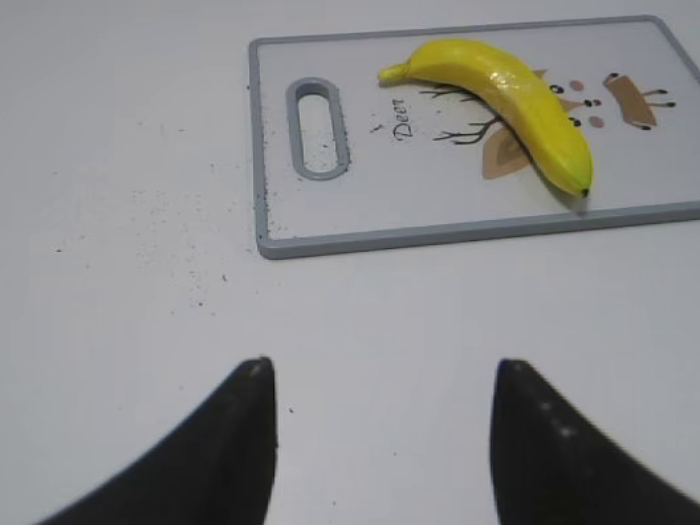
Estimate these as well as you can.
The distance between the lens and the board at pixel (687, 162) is 45 cm.
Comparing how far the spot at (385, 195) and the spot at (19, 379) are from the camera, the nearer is the spot at (19, 379).
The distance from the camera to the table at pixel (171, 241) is 43 cm.
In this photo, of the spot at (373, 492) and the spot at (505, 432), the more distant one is the spot at (373, 492).
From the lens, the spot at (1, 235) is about 44 cm away.
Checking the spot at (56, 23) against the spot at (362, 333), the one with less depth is the spot at (362, 333).
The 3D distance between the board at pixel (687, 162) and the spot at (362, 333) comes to 27 cm.
